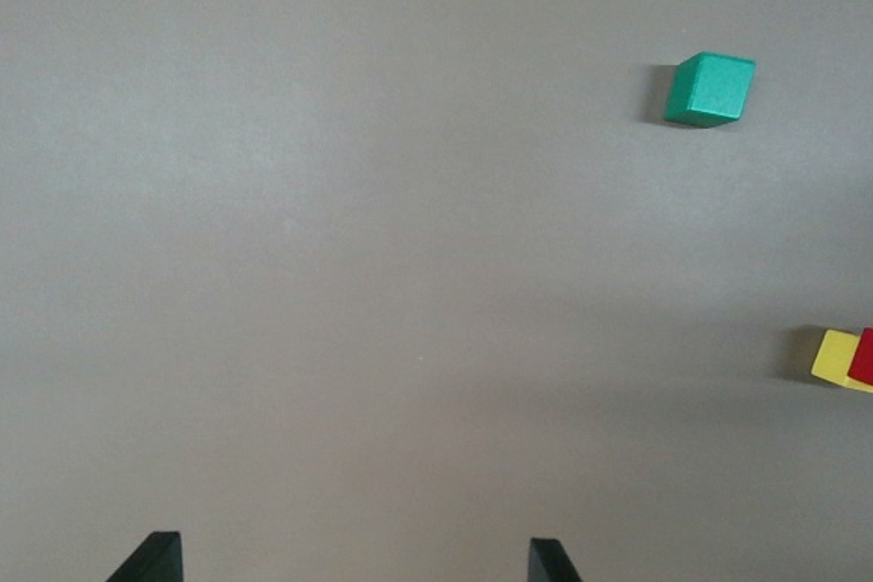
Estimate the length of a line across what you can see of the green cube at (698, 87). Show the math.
Physical size ≈ 6.2 cm
Endpoints: (674, 83), (745, 97)
Apparent size = √((745 - 674)² + (97 - 83)²) = 72 px
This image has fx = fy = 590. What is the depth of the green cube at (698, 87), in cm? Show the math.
Depth = focal length × physical size / apparent size = 590 × 6.2 / 72 = 50.8 cm
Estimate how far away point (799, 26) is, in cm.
54.0
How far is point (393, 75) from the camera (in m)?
0.56
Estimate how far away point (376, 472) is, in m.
0.65
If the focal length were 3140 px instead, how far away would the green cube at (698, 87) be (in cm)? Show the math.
Depth = focal length × physical size / apparent size = 3140 × 6.2 / 72 = 270.4 cm
